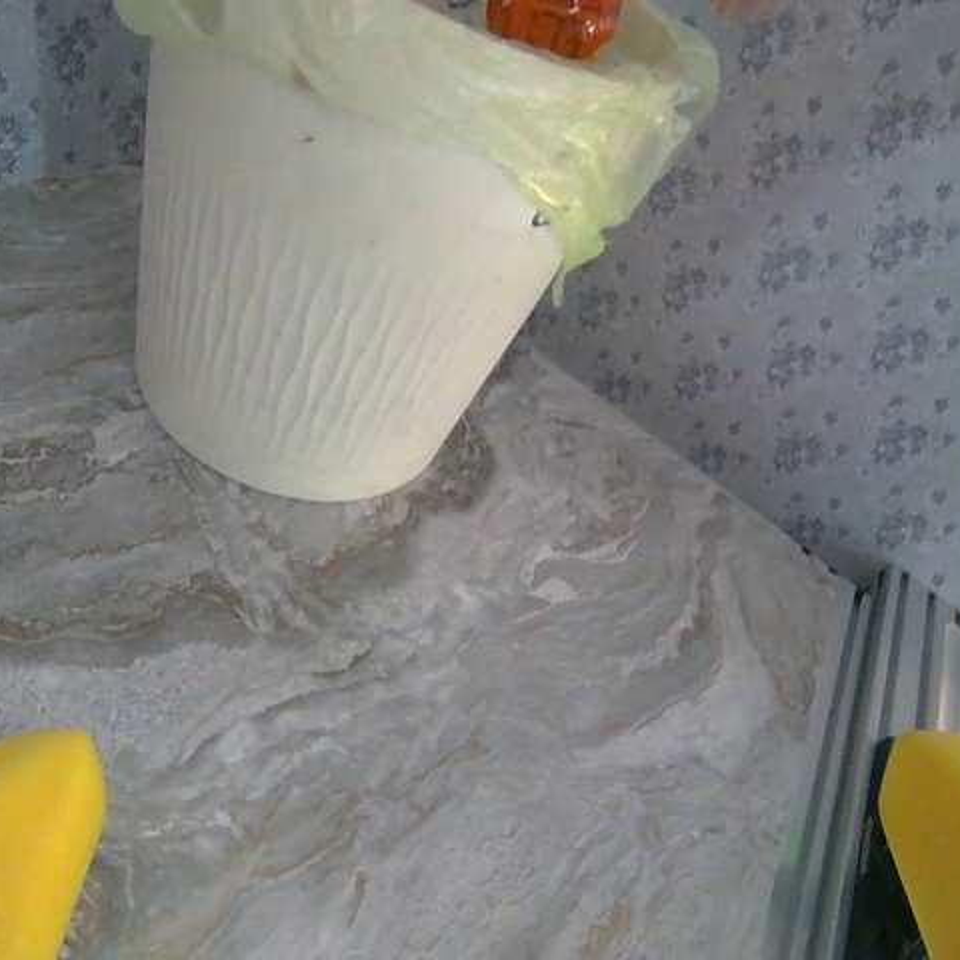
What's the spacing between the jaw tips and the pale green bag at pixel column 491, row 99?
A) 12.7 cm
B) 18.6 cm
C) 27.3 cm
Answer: C
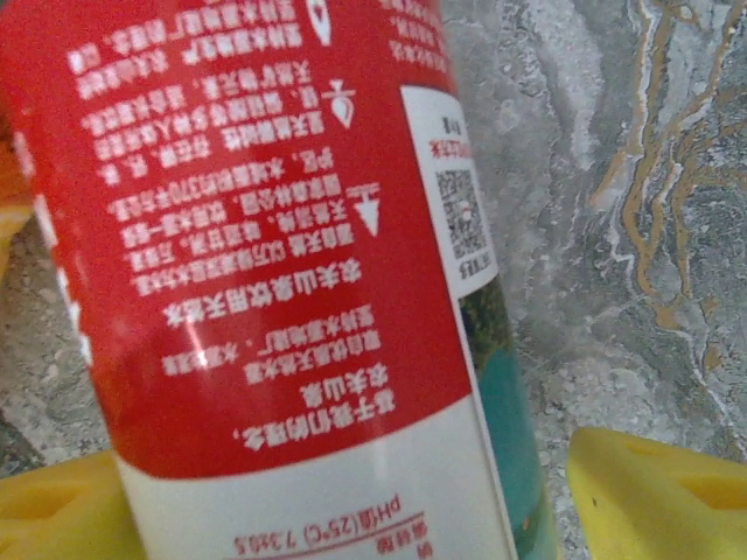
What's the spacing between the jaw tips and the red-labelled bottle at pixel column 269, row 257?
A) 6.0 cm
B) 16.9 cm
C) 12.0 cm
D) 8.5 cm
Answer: A
